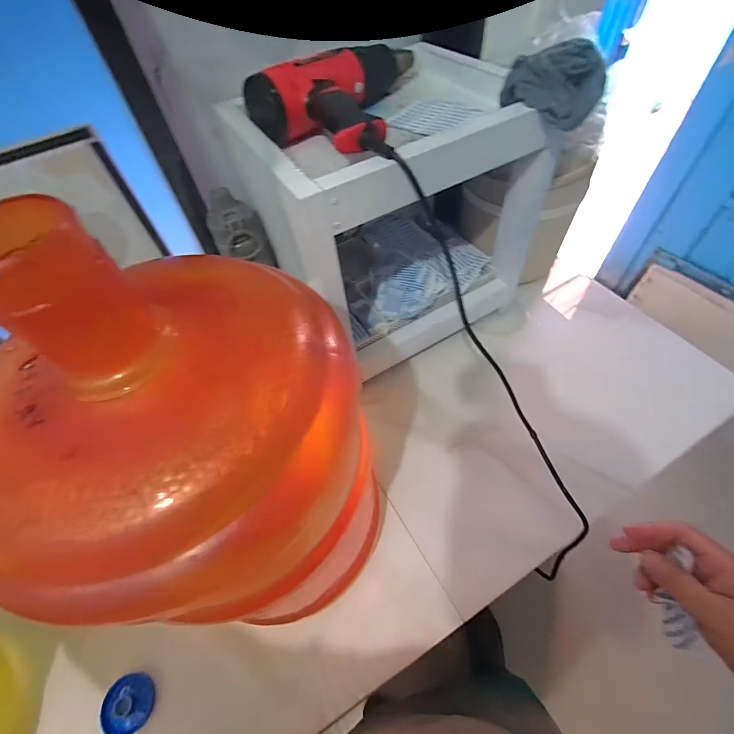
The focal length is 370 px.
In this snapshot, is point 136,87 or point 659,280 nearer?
point 136,87

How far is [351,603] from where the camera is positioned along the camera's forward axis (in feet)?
1.517

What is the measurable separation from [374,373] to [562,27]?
1.858ft

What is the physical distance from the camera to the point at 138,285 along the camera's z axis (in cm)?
21.2

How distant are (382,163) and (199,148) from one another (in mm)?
332

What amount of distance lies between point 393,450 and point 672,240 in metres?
1.650

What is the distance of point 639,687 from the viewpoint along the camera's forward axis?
945 millimetres

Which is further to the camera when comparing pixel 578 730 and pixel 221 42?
pixel 578 730

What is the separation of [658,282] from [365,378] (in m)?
1.650

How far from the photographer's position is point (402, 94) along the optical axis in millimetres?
541

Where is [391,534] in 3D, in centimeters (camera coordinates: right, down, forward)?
(3.4, 23.1, 50.5)

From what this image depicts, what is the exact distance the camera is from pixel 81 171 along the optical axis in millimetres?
463

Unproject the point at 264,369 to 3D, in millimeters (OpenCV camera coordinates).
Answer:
(-62, 2, 219)

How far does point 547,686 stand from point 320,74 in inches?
63.25

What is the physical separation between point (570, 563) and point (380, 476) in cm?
93.7

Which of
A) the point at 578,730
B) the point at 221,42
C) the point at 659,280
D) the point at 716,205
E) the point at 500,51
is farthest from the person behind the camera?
the point at 659,280

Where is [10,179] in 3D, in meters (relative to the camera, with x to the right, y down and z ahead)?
(-0.415, -0.219, 0.425)

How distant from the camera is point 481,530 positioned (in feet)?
1.863

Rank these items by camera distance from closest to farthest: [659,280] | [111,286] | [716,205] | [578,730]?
[111,286]
[578,730]
[716,205]
[659,280]

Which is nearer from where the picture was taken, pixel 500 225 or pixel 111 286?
pixel 111 286

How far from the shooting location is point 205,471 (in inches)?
6.93

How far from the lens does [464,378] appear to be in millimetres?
617

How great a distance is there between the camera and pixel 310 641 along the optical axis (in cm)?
44.6
